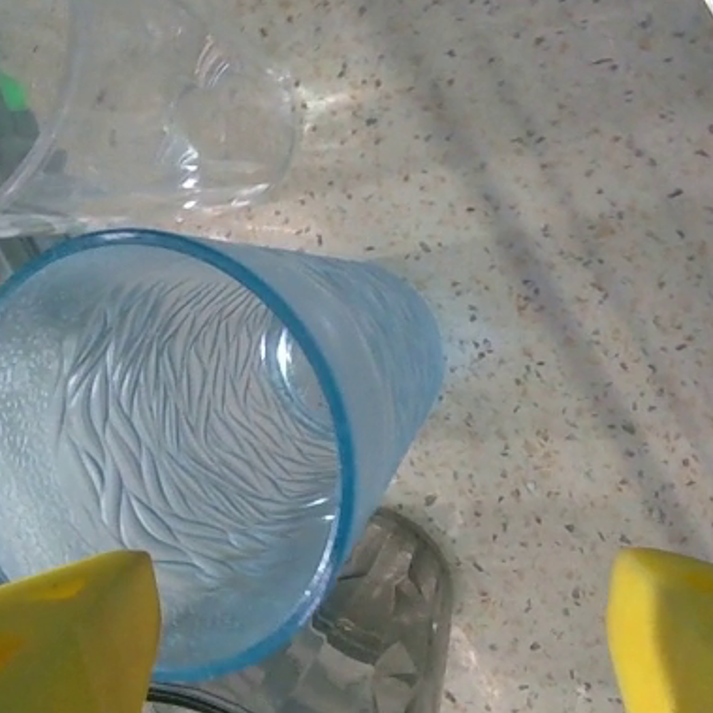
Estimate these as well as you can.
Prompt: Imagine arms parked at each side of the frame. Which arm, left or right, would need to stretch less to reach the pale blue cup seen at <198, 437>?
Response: Left.

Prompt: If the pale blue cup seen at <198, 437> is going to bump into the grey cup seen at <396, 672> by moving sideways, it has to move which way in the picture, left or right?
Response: Right.

